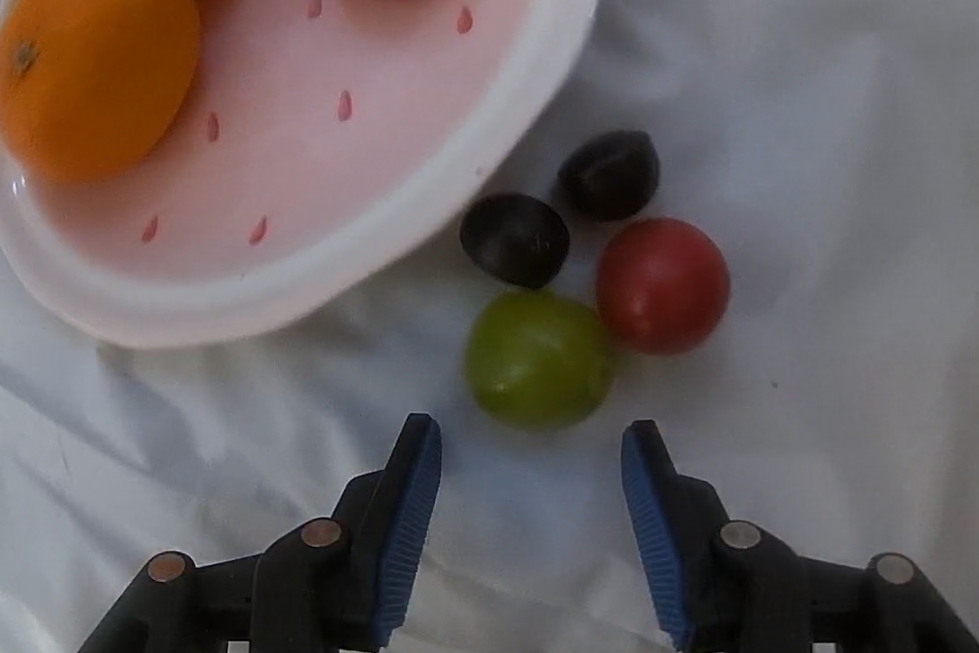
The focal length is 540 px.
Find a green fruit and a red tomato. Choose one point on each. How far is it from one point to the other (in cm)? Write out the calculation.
Green fruit: pixel (538, 356), depth: about 10.7 cm
Red tomato: pixel (664, 278), depth: about 10.8 cm
Difference in the image plane: about 3.0 cm
Depth difference = 10.8 - 10.7 = 0.1 cm
Straight-line distance = sqrt(difference in the image plane^2 + depth difference^2) = sqrt(3.0^2 + 0.1^2) = 3.0 cm
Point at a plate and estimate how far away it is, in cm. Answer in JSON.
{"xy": [341, 122], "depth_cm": 12.2}
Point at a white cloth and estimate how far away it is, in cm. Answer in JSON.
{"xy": [940, 184], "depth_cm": 12.2}
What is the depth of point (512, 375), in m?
0.108
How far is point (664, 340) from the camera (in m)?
0.110
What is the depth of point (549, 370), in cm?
10.8
